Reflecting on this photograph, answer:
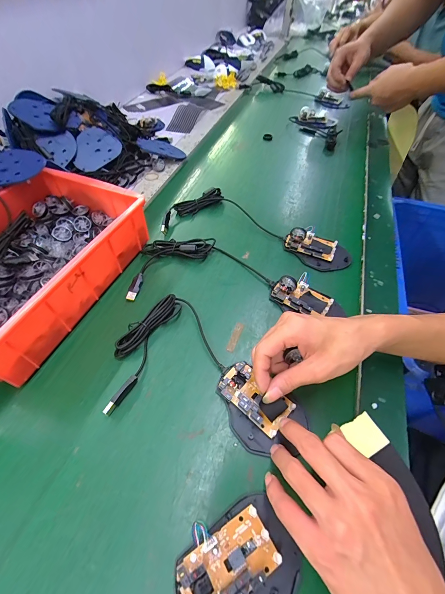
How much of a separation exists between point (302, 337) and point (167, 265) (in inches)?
9.81

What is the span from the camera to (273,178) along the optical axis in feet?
1.892

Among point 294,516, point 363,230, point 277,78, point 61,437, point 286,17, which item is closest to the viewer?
point 294,516

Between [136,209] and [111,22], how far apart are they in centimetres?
148.4

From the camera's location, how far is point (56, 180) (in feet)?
1.423

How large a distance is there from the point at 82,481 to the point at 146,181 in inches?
20.71

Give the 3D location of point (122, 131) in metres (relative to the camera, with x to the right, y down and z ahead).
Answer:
(-0.218, -0.358, 0.588)

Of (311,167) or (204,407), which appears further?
(311,167)

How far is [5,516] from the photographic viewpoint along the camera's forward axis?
0.246 m

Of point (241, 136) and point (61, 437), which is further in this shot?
point (241, 136)

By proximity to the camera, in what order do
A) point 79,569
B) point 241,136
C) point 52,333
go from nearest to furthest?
point 79,569, point 52,333, point 241,136

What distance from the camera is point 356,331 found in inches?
10.41

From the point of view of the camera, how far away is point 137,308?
14.74 inches

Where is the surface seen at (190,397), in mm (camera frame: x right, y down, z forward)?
(-37, 114, 309)

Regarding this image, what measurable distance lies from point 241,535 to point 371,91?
865 mm

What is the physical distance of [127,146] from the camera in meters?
0.571

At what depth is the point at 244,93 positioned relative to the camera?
0.941 metres

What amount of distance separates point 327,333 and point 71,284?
298 millimetres

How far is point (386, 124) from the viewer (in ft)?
2.364

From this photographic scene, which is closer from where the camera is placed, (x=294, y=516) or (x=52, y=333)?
(x=294, y=516)

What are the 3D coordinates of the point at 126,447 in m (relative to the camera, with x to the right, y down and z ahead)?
(-0.099, 0.154, 0.278)

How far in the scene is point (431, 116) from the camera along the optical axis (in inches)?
27.45

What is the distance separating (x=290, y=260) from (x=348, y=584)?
362mm
